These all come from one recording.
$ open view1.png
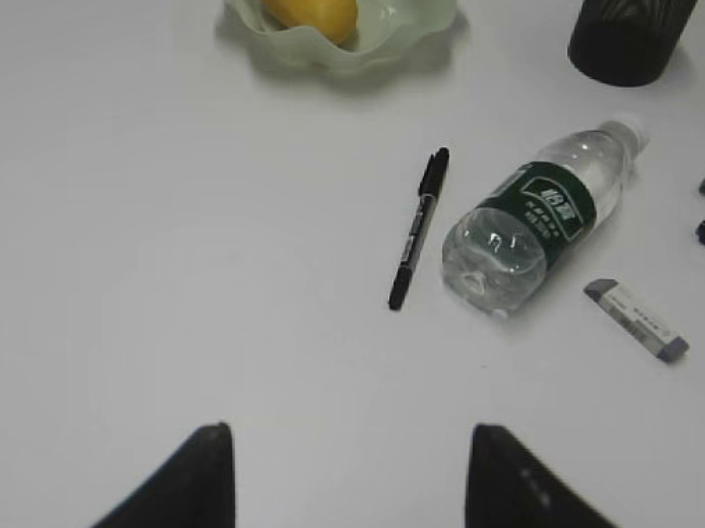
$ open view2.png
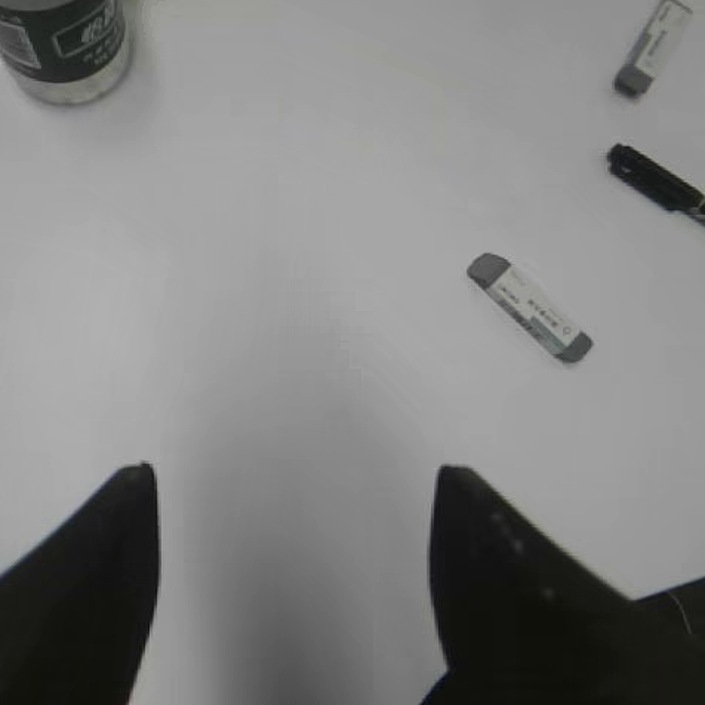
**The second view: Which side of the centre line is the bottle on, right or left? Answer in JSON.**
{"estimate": "left"}

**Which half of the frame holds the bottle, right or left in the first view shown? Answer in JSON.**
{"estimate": "right"}

